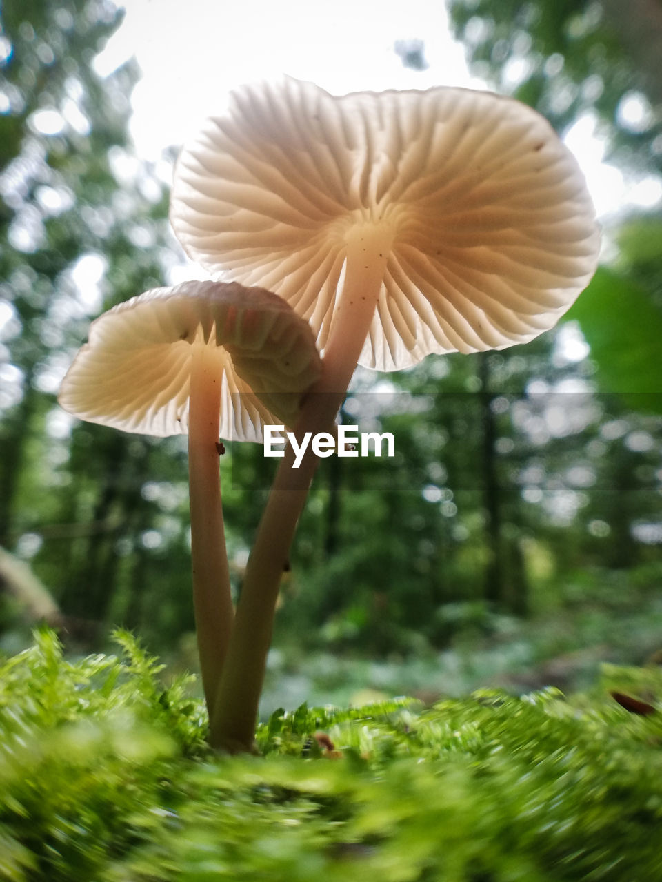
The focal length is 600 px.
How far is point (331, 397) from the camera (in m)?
0.06
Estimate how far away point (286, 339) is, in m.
0.06
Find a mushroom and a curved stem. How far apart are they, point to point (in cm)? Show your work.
Mushroom: at (382, 242), depth ≈ 7.1 cm
Curved stem: at (295, 496), depth ≈ 6.0 cm
Offset in the image plane ≈ 3.0 cm
Depth offset = 7.1 - 6.0 = 1.1 cm
Straight-line distance = √(offset in the image plane² + depth offset²) = √(3.0² + 1.1²) = 3.2 cm
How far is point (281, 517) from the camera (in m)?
0.06
